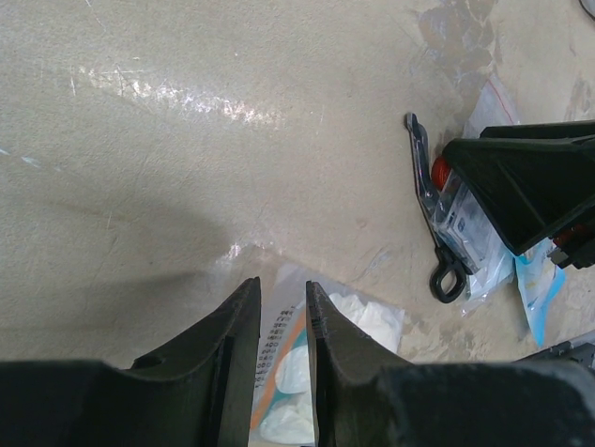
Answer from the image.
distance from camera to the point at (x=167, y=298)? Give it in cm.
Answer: 16.0
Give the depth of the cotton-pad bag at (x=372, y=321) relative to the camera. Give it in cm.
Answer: 22.7
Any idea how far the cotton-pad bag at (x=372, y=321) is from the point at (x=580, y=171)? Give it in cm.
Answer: 13.7
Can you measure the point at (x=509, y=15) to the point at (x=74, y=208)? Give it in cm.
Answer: 30.5
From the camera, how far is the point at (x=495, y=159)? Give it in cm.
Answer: 21.0
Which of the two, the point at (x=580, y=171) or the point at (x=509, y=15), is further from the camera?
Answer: point at (x=509, y=15)
